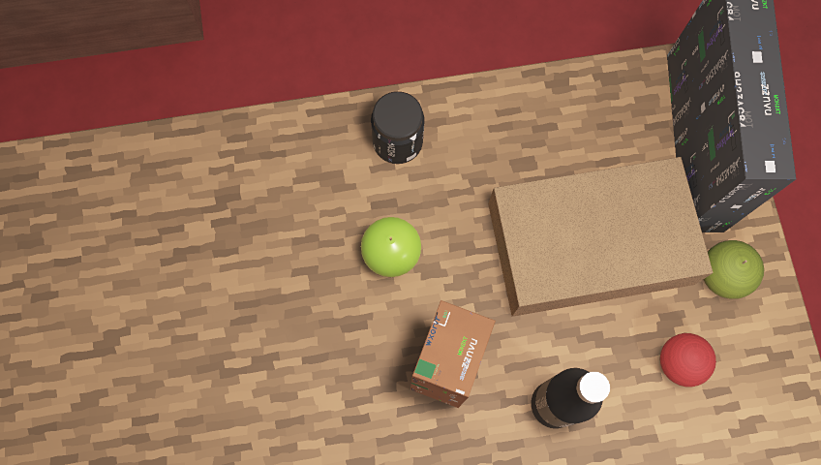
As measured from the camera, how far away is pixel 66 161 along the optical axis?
1.165 m

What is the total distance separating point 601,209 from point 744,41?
0.844 ft

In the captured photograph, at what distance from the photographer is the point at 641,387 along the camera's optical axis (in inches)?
43.06

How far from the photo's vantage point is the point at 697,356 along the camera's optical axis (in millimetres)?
1039

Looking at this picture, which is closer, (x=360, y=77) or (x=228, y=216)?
(x=228, y=216)

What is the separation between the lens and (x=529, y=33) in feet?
7.446

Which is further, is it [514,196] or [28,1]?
[28,1]

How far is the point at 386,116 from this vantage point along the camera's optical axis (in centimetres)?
108.6

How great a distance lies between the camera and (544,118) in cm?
119.1

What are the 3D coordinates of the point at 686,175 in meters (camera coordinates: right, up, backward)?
(0.365, 0.075, -1.132)

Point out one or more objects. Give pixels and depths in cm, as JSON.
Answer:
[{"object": "jar", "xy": [397, 127], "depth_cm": 108.2}, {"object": "box", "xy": [730, 109], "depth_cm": 98.4}]

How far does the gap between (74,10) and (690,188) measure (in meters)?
1.540

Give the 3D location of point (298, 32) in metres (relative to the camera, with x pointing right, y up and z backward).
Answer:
(-0.294, 0.526, -2.261)

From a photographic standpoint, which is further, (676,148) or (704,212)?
(676,148)

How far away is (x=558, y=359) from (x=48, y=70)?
1.691 metres

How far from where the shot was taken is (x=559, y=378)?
949mm

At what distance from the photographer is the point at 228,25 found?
89.11 inches

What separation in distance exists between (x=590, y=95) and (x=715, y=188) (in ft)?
0.820
